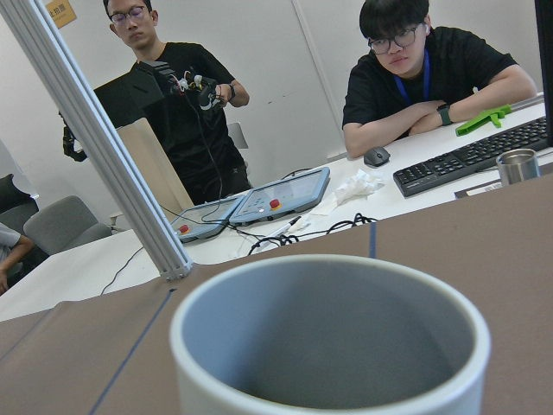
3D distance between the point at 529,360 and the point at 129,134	1.335 meters
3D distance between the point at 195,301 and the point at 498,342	0.367 meters
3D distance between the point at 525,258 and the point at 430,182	0.465 meters
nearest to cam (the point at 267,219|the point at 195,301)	The point at 195,301
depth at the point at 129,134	1.395 meters
